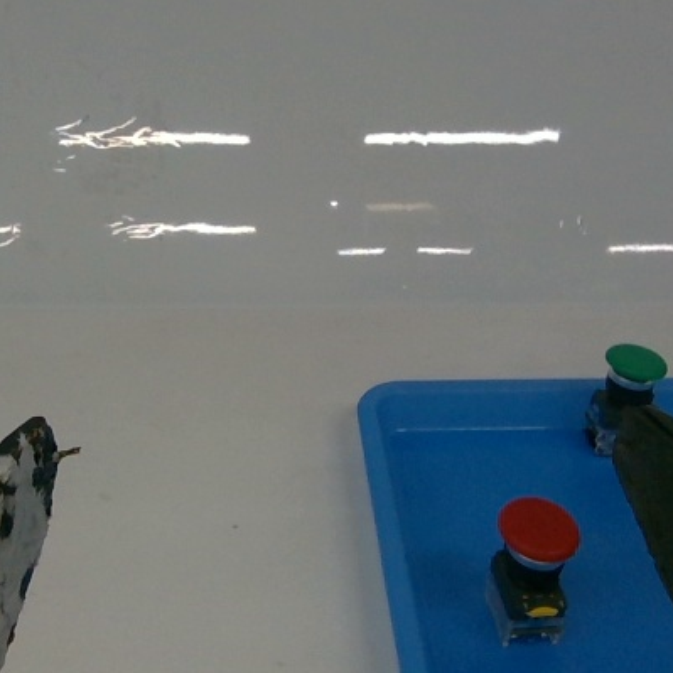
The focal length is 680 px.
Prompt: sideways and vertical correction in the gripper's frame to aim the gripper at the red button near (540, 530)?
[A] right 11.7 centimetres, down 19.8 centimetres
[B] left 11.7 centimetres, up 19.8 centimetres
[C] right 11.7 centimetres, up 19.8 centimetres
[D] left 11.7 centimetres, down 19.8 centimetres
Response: [A]

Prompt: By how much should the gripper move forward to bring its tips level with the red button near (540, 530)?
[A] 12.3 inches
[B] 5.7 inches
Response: [B]

